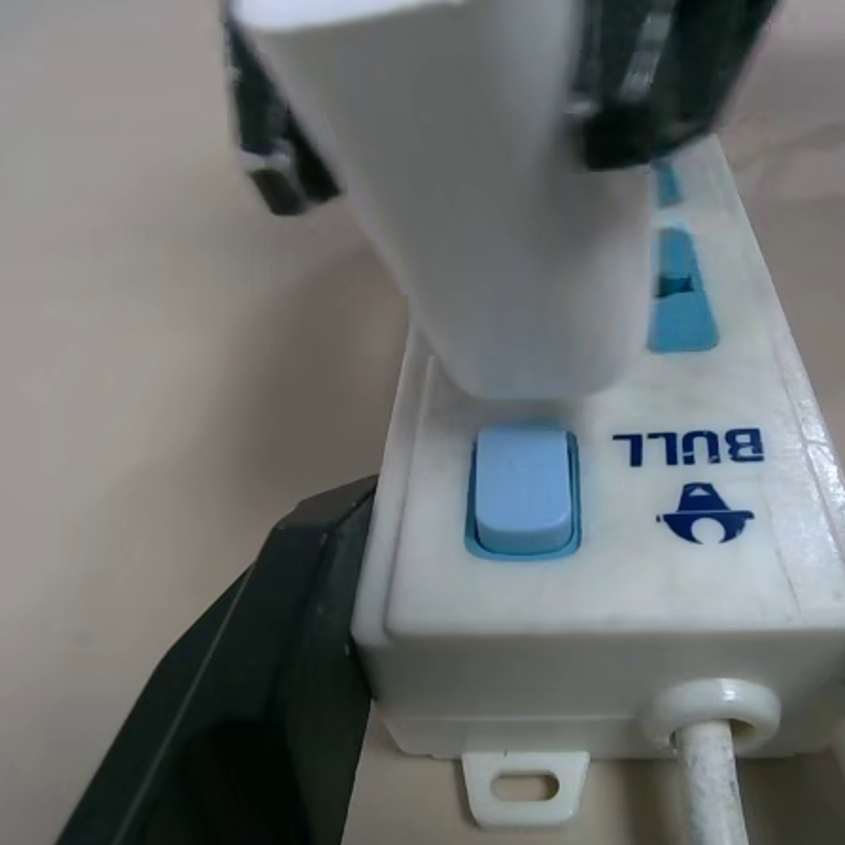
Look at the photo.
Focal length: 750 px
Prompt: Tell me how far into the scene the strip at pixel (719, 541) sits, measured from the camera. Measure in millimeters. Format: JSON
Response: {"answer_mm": 83}

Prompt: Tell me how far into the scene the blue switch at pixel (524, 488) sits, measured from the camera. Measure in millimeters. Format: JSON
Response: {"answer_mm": 85}

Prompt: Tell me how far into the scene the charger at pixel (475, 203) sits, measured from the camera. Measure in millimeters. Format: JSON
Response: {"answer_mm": 57}

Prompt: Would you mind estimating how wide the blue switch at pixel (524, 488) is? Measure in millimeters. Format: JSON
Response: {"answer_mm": 12}

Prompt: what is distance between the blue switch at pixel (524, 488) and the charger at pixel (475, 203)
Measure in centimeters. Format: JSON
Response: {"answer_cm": 3.7}

